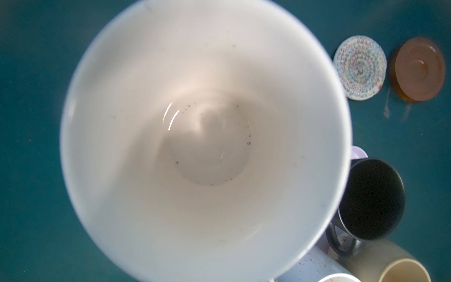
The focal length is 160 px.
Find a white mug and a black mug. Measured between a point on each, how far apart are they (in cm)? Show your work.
White mug: at (382, 262), depth ≈ 20.4 cm
Black mug: at (368, 214), depth ≈ 20.2 cm
Gap in the image plane ≈ 6.3 cm
Depth gap = 20.4 - 20.2 = 0.2 cm
Distance = sqrt(gap in the image plane^2 + depth gap^2) = sqrt(6.3^2 + 0.2^2) = 6.3 cm
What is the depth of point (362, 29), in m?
0.29
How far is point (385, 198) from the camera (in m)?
0.19
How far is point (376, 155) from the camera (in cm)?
29.2
